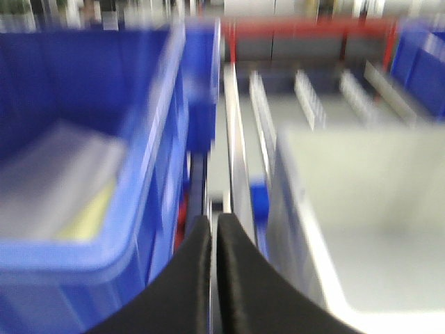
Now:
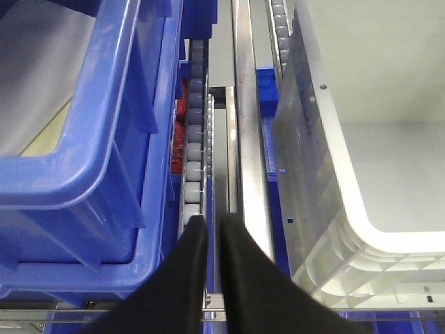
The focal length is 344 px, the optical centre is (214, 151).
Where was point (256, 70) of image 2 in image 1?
[249, 183]
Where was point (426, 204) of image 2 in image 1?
[414, 308]
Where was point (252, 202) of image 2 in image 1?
hidden
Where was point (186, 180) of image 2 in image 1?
hidden
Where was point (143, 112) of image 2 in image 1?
[153, 217]
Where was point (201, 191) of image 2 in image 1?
hidden
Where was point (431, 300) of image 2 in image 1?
out of view
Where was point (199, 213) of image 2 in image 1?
hidden
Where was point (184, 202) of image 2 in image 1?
hidden
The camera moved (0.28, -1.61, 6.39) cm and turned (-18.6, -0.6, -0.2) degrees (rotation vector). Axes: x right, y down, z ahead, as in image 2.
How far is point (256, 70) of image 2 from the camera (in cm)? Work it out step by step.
Same point in image 1: (249, 183)
Lens distortion: small
Corrected for the turn = (249, 183) rotated by (18.6, 0.6, 0.2) degrees = (254, 70)
Disparity in x = 254 - 256 = -2 px, too small to triangulate
Depth by eye ≈ 62.3 cm
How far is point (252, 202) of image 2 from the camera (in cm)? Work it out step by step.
Same point in image 1: hidden, so can't triangulate
Depth by eye ≈ 44.6 cm
